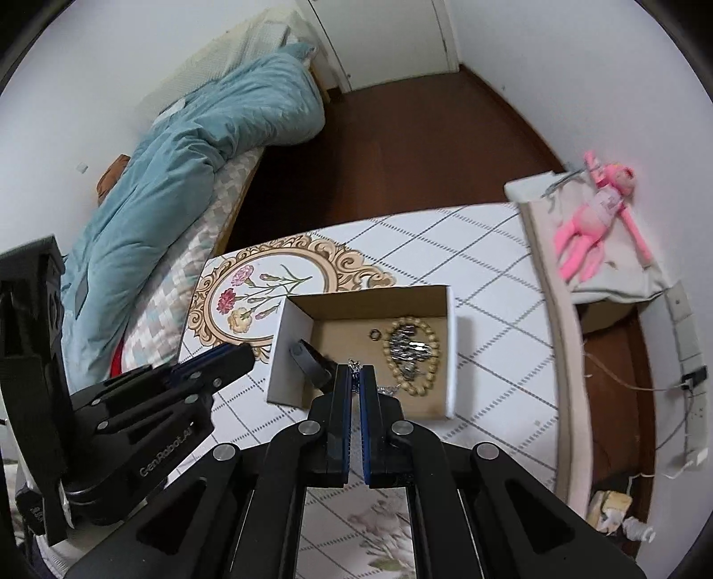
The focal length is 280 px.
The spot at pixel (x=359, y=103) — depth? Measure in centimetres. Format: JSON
{"estimate_cm": 149.9}
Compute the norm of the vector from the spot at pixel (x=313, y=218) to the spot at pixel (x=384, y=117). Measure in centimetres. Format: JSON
{"estimate_cm": 81.9}
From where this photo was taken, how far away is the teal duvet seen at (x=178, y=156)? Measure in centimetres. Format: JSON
{"estimate_cm": 47.2}
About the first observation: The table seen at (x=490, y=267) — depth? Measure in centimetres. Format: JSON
{"estimate_cm": 30.8}
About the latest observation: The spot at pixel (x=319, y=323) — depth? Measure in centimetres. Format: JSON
{"estimate_cm": 35.2}
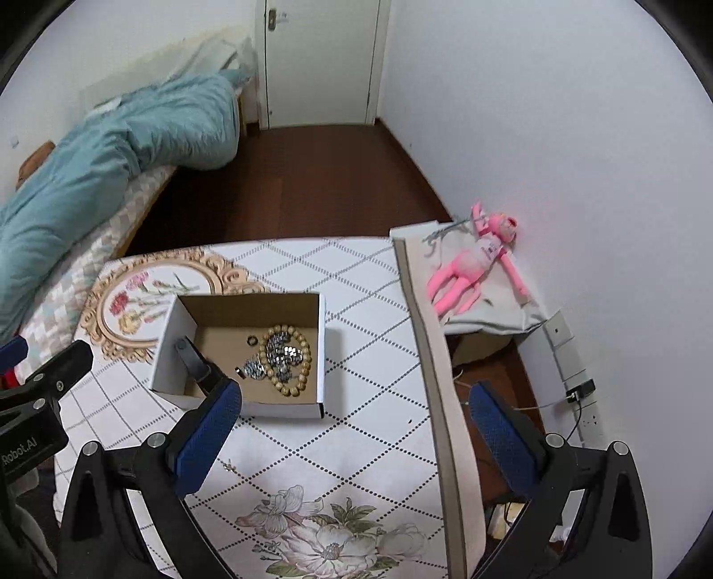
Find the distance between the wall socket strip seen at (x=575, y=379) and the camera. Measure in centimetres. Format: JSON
{"estimate_cm": 51.0}
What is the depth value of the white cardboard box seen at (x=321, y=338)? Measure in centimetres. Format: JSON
{"estimate_cm": 25.9}
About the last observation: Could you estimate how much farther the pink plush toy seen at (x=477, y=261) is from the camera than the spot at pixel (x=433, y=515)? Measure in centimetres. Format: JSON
{"estimate_cm": 49.7}
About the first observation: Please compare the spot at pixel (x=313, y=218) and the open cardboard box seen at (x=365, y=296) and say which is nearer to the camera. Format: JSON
{"estimate": "open cardboard box seen at (x=365, y=296)"}
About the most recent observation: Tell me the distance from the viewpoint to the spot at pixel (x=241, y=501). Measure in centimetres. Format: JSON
{"estimate_cm": 21.7}
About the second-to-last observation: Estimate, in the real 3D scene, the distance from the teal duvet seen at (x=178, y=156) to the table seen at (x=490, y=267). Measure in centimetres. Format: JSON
{"estimate_cm": 66.2}
